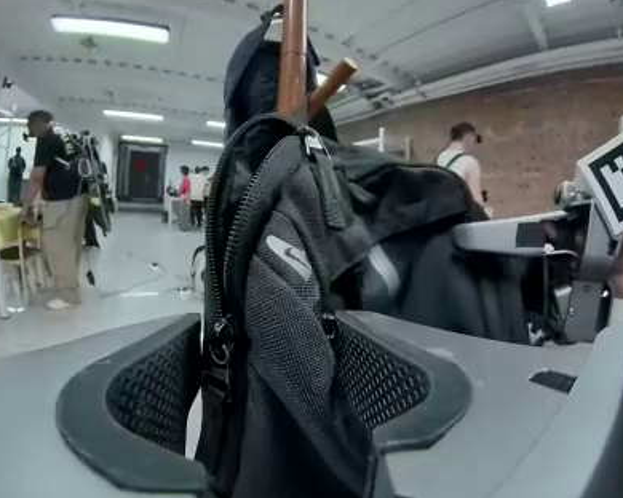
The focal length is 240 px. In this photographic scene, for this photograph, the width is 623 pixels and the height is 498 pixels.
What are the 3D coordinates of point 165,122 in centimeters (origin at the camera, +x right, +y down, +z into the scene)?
(-315.9, -271.5, 414.8)

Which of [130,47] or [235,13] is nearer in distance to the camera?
[235,13]

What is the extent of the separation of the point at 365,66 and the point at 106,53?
3.686 m

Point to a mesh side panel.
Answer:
(285, 382)

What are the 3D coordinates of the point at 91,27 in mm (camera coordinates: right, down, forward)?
(-1989, -1993, 1050)

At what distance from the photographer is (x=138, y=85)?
9.861 ft

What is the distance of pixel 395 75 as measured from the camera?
2.907m

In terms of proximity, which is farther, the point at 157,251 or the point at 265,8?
the point at 157,251

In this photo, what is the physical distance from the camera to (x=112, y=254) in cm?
266.6

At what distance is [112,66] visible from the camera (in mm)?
2235

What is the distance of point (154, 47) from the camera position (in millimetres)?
2012

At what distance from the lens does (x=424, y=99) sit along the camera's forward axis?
9.644 feet

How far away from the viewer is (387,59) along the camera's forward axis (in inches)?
102.79

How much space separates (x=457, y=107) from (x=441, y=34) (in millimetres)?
1034

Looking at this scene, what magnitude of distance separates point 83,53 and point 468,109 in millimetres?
5435

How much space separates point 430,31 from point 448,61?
0.752 m

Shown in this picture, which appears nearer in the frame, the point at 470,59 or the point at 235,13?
the point at 235,13

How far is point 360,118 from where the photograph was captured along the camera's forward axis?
4090 mm
